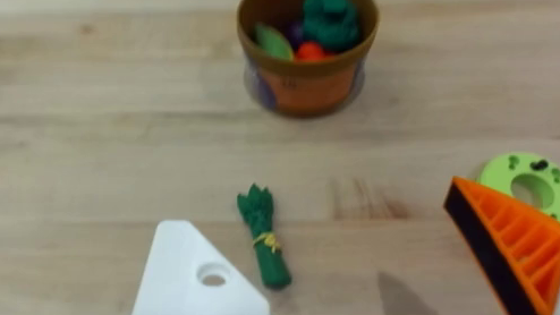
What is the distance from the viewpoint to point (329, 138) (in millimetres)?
429

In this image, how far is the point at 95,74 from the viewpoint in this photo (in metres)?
0.485

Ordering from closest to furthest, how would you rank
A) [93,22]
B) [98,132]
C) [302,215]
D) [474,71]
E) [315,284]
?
[315,284], [302,215], [98,132], [474,71], [93,22]

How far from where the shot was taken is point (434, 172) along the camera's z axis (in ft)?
1.322

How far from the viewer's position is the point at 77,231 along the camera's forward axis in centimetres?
36.0

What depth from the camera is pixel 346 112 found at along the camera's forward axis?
1.477 ft

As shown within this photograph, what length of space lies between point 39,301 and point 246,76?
0.308 meters

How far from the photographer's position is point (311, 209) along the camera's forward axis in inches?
14.93

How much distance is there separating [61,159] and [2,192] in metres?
0.061

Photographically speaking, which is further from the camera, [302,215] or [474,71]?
[474,71]

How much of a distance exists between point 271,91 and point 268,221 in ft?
0.445

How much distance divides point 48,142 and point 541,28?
0.588 meters

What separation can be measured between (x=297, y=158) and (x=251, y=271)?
0.128 metres

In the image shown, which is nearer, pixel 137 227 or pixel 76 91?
pixel 137 227

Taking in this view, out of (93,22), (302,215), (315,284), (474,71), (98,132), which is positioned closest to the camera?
(315,284)

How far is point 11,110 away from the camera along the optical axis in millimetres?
450

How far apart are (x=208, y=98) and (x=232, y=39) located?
10.2cm

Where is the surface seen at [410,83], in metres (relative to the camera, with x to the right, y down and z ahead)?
(0.146, -0.083, 0.476)

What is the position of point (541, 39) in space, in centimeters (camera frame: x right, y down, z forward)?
(31.1, -14.1, 51.6)

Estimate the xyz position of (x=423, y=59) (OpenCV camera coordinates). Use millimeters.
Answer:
(167, -114, 497)

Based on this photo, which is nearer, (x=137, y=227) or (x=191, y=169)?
(x=137, y=227)

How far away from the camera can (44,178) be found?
0.395m

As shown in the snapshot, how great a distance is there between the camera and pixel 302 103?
1.393 ft
